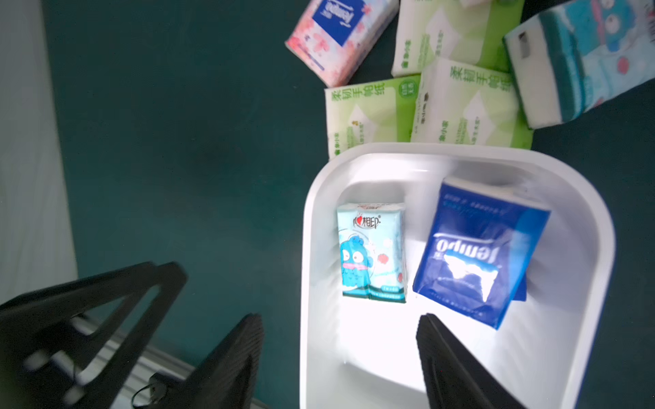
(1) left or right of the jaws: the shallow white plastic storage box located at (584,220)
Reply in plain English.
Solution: Horizontally, the shallow white plastic storage box located at (584,220) is offset from the gripper to the right.
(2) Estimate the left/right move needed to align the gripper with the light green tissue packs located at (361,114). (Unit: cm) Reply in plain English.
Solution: In the left-right direction, the light green tissue packs located at (361,114) is displaced from the claw by 1.6 centimeters right.
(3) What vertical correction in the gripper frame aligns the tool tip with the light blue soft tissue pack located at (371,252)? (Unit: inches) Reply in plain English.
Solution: The up/down move of the end effector in its own frame that lines it up with the light blue soft tissue pack located at (371,252) is 0.9 inches down.
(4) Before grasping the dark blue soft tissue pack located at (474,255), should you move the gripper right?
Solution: yes
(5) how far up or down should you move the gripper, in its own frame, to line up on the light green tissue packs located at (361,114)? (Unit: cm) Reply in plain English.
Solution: In the gripper's own frame, the vertical correction needed to align with the light green tissue packs located at (361,114) is 6.5 centimeters up.
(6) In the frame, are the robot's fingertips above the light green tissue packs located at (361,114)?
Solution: No.
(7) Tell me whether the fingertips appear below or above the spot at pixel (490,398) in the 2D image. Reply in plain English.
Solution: The fingertips appear above the spot at pixel (490,398) in the 2D image.
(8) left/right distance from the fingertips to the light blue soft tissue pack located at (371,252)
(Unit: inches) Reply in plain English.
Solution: Centering the tool tip on the light blue soft tissue pack located at (371,252) calls for a sideways translation of 1.0 inches right.
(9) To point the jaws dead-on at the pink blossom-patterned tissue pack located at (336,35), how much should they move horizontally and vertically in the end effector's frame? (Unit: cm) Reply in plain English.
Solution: The in-plane displacement from the gripper axis to the pink blossom-patterned tissue pack located at (336,35) amounts to 0.3 centimeters left and 11.4 centimeters up.
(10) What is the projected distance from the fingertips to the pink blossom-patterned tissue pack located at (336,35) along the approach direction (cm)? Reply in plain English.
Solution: Ignoring sideways offset, the pink blossom-patterned tissue pack located at (336,35) is ahead of the fingertips along the approach axis by 13.7 centimeters.
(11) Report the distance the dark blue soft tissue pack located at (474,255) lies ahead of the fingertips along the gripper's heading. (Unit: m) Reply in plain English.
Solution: Along the tool axis, the dark blue soft tissue pack located at (474,255) sits beyond the tool tip by 0.048 meters.
